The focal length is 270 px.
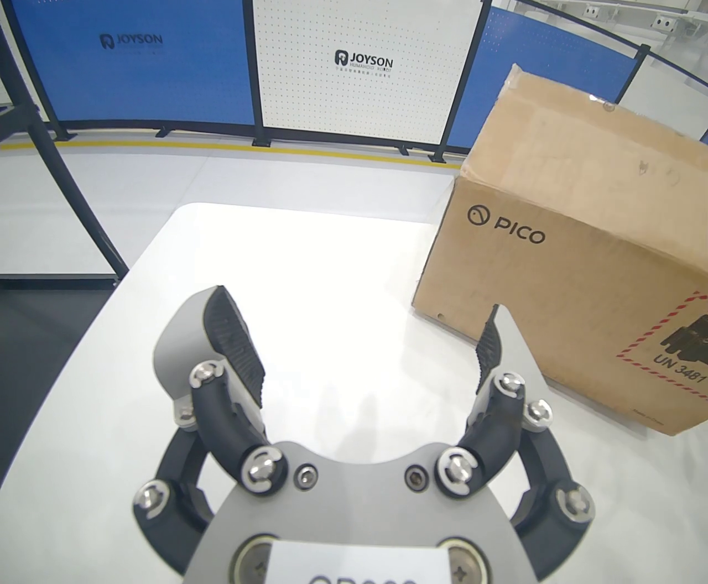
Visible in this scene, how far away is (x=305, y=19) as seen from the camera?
1.52m

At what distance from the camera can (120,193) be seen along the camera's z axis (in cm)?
136.9

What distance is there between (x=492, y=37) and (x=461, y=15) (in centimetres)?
27.5

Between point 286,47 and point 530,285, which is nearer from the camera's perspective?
point 530,285

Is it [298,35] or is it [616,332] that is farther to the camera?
[298,35]

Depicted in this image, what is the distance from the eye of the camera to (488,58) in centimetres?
177.7

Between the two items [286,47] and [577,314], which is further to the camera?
[286,47]

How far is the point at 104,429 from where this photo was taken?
0.688 feet

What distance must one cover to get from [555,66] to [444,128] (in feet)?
3.05

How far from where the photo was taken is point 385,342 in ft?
1.01

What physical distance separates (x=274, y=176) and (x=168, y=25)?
41.57 inches

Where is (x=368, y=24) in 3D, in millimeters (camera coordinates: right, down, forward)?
(36, -1696, 1575)

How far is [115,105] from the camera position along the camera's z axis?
1.66 m

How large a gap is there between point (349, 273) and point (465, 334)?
0.558 feet

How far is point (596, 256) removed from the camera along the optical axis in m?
0.19

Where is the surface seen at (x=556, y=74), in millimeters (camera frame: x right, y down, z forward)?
(1503, -1683, 1875)

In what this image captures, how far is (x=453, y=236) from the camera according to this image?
240mm
